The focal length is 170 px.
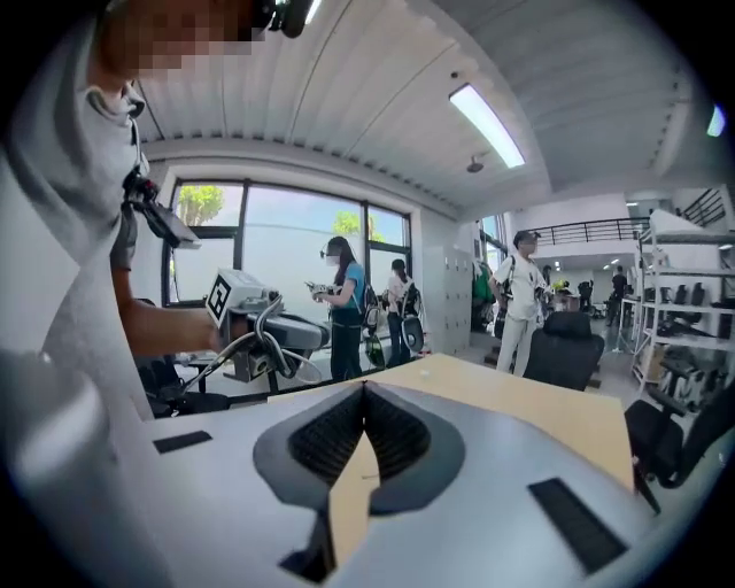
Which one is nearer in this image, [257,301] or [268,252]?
[257,301]

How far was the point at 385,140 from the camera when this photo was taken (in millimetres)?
1625

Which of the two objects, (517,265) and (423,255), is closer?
(517,265)

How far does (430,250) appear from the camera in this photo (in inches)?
106.57

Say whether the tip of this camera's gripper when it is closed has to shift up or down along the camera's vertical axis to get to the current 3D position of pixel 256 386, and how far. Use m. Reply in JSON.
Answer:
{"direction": "down", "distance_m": 1.015}

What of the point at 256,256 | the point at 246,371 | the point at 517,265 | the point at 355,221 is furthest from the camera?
the point at 355,221

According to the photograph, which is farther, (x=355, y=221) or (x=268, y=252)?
(x=355, y=221)

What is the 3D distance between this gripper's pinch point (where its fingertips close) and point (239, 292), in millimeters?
212

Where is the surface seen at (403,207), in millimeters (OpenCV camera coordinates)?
(617, -1512, 2744)

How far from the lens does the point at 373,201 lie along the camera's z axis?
2.56 metres

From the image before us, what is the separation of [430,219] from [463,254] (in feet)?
2.85

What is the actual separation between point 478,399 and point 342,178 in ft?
8.34

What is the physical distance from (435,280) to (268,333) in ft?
8.91

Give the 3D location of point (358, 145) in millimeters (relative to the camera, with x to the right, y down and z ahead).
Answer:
(-103, -1809, 1703)

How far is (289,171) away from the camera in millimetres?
1678

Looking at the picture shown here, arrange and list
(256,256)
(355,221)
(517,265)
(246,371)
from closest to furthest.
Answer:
1. (246,371)
2. (517,265)
3. (256,256)
4. (355,221)

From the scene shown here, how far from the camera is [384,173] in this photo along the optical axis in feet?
7.43

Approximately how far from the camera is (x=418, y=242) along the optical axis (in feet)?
9.54

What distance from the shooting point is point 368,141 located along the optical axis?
5.411 ft

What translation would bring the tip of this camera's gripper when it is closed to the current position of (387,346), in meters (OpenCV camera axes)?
(0.315, 0.720, 2.490)

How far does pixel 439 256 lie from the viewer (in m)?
2.56

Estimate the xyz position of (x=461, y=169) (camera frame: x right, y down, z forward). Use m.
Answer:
(1.347, -1.823, 2.001)

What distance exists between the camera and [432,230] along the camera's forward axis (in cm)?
298.9

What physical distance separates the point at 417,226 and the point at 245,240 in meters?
2.67

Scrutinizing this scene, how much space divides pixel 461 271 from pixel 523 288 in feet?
4.48

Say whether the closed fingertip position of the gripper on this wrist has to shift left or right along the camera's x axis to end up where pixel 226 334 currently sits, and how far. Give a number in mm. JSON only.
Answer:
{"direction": "left", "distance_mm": 194}

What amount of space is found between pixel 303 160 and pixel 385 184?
1.18 metres
